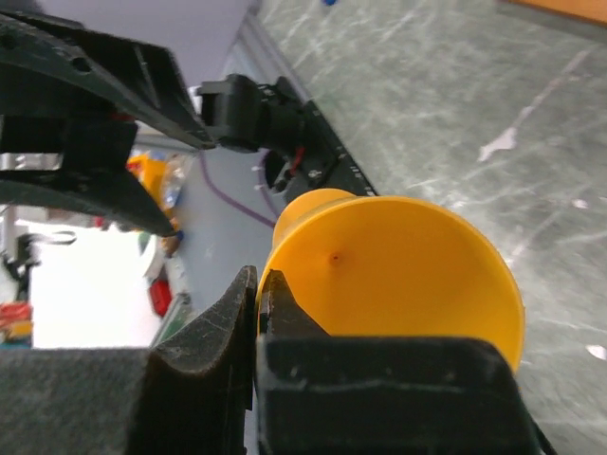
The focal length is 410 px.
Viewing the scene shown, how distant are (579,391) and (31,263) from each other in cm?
311.2

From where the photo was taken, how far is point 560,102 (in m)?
0.328

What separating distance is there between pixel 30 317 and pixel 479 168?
9.302 ft

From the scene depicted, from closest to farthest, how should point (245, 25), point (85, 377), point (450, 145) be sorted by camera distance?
point (85, 377) → point (450, 145) → point (245, 25)

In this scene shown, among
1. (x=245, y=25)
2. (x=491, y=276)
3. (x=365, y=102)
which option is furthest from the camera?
(x=245, y=25)

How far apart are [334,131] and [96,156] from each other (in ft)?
1.064

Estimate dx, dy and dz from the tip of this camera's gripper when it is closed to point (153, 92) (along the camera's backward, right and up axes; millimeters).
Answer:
(-85, -73, 96)

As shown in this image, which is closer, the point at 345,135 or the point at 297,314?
the point at 297,314

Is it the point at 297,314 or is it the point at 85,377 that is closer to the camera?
the point at 85,377

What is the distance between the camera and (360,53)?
50.2 centimetres

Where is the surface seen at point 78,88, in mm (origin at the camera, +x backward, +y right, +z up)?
(-242, -138, 85)

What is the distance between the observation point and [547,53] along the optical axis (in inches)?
13.23

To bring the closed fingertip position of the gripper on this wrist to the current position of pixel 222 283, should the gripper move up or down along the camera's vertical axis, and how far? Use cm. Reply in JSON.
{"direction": "down", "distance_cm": 8.5}

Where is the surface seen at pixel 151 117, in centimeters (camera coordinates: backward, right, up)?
(-22.2, -8.4, 6.1)

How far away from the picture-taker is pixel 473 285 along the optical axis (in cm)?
14.0

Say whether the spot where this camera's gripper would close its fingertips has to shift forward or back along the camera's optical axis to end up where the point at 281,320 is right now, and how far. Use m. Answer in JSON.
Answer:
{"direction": "back", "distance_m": 0.056}

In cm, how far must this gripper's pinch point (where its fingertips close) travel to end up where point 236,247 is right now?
57.1

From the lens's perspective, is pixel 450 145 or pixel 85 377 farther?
pixel 450 145

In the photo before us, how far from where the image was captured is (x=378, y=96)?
47.6 cm

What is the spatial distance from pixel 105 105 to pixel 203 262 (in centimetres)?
57.9

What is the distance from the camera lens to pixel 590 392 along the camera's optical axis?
30.2cm

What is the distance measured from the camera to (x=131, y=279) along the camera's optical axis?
2871mm

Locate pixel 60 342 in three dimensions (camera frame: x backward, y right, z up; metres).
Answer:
(-2.423, -1.490, -0.705)

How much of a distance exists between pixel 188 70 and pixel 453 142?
1.817 ft

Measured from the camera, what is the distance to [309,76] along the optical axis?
0.580 metres

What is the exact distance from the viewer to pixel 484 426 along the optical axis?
3.0 cm

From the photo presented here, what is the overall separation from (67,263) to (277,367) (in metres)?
3.175
